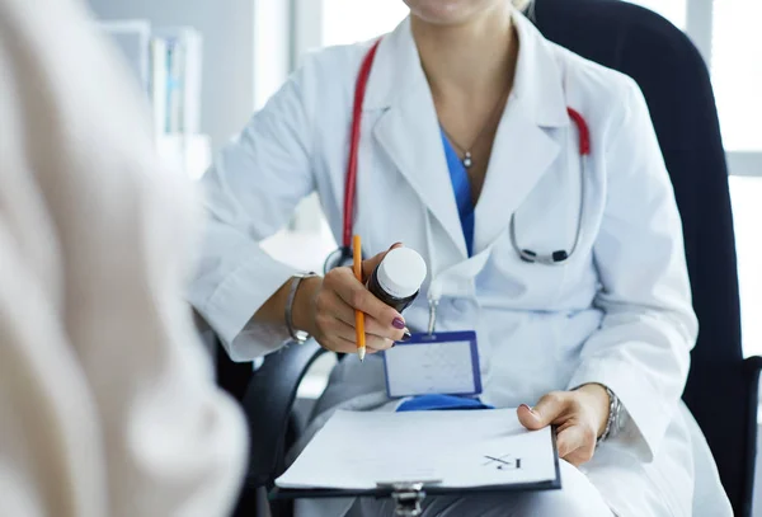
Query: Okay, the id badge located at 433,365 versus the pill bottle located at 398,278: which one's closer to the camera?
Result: the pill bottle
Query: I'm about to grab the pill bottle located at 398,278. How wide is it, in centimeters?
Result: 5 centimeters
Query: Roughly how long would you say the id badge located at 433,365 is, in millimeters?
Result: 96 millimeters
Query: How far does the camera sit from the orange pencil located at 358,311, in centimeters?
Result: 139 centimeters
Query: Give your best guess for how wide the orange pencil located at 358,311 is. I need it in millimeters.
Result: 7 millimeters
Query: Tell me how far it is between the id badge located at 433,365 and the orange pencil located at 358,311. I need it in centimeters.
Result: 20 centimeters
